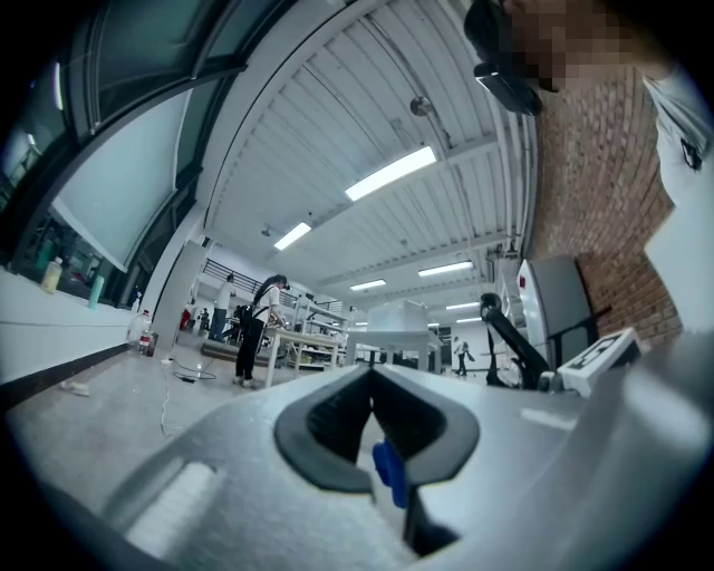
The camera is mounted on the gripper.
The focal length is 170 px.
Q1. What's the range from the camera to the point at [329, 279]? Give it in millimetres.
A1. 4992 millimetres

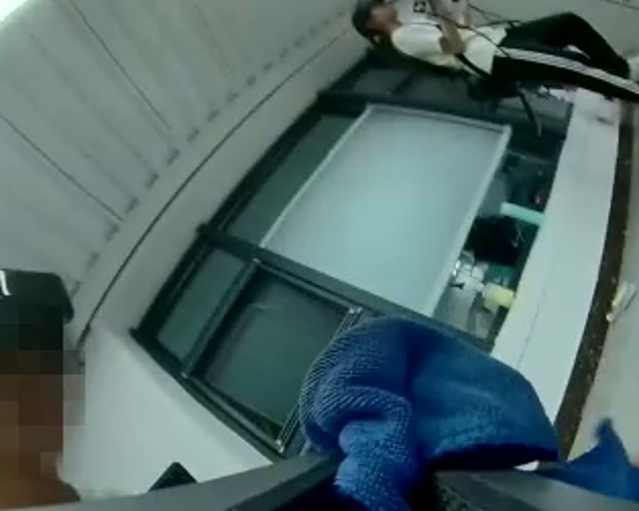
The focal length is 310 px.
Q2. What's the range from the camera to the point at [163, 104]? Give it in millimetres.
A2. 2106 millimetres

